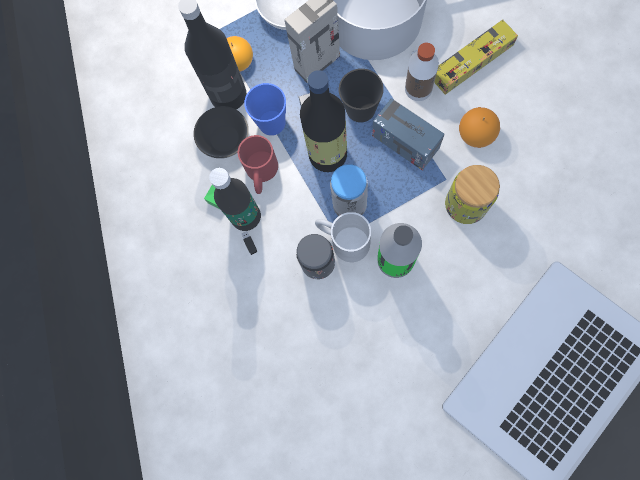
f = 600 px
1. Depth of the mug at x=348, y=235 from the viewer in centimetres? Round it. Digits only.
114
2. Tell me the distance between the camera and the bottle at x=235, y=200. Answer in centimetres. Round it. Digits only.
101
3. How far off is pixel x=402, y=46 from whoever took this picture in centimetres? Round it. Digits only.
120
4. Estimate how far from the lens pixel x=615, y=422 is. Answer in centimetres. Round it. Digits only.
102
5. Pixel x=460, y=106 and pixel x=344, y=181: which of them is farther from the lens?
pixel x=460, y=106
6. Say the depth of pixel x=471, y=377. Answer in centimetres. Round it. Digits only.
106
